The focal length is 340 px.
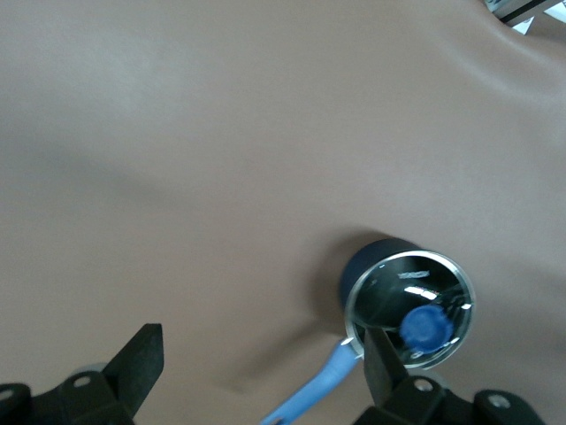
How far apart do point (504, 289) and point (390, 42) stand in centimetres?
42.0

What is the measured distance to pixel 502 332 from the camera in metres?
0.556

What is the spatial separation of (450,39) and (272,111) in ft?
0.878

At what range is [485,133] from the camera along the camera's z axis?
0.500 m

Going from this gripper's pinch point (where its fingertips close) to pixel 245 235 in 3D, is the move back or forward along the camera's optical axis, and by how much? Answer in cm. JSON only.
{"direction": "forward", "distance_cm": 34.3}

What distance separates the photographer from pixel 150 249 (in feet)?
1.651

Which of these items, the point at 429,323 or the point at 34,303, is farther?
the point at 34,303

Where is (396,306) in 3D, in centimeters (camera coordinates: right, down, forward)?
(15.4, 12.6, 47.5)

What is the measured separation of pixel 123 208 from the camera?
0.491 meters

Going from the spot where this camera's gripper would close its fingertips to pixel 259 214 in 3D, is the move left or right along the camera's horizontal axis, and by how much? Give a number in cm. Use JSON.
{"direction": "left", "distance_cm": 2.8}

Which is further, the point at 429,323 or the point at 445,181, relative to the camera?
the point at 445,181

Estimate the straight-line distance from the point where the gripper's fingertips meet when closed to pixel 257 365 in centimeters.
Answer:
41.9

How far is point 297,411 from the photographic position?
1.503ft

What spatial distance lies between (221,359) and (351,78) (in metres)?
0.466

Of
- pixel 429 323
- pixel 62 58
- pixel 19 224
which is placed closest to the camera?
pixel 429 323

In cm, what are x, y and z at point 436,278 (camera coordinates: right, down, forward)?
(20.6, 8.5, 46.7)

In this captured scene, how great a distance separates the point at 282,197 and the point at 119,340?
33.3cm

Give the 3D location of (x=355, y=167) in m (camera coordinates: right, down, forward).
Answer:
(0.101, -0.071, 0.499)

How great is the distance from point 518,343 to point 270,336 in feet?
1.348

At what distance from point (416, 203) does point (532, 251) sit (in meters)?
0.208

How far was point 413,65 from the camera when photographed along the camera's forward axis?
0.479 metres

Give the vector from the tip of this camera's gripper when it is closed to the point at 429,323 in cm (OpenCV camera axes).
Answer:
(18.2, 6.6, 24.3)

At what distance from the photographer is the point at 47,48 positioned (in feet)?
1.478

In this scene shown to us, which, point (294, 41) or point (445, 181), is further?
point (445, 181)

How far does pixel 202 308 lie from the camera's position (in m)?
0.523

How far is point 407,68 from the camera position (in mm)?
479

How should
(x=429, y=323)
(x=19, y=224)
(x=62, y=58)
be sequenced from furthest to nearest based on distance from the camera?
1. (x=19, y=224)
2. (x=62, y=58)
3. (x=429, y=323)
